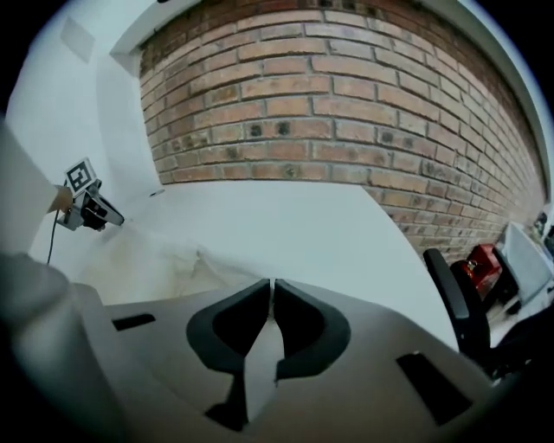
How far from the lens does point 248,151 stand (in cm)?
36.0

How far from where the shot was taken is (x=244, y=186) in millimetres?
369

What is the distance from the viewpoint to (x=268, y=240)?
183 millimetres

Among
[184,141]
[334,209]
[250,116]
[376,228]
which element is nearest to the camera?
[376,228]

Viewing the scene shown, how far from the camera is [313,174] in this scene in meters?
0.359

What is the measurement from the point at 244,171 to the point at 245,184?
0.051 meters

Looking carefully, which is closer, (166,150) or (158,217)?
(158,217)

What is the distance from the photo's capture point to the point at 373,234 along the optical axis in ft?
0.589

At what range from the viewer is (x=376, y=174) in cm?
31.4

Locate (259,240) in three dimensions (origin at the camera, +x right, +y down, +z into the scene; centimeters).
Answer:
(-2.3, 3.4, 18.4)

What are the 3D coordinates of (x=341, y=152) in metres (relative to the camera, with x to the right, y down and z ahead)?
(0.179, -0.175, 0.310)

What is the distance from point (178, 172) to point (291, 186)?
17.82 inches

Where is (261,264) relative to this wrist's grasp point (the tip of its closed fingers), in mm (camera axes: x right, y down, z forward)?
(-9, 4, 45)

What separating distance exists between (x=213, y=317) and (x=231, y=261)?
107mm

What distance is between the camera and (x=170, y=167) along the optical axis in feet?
1.424

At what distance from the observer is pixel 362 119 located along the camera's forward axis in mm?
252

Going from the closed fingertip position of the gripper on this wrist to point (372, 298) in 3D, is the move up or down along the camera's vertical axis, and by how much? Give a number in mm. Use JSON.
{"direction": "down", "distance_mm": 31}

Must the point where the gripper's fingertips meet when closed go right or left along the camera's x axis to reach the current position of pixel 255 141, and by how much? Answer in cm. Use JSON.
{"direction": "left", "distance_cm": 4.9}

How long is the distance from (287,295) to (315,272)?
0.215 ft

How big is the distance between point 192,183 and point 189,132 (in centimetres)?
18.5

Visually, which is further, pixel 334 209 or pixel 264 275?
pixel 334 209

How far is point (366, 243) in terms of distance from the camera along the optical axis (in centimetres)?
16.6

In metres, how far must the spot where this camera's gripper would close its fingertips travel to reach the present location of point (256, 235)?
0.093

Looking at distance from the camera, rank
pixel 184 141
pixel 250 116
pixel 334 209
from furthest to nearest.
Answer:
pixel 184 141 > pixel 250 116 > pixel 334 209

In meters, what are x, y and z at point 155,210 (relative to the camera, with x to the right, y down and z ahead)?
(-0.332, -0.018, 0.286)

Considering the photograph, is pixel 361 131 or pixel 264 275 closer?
pixel 264 275

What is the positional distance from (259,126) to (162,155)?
0.433 m
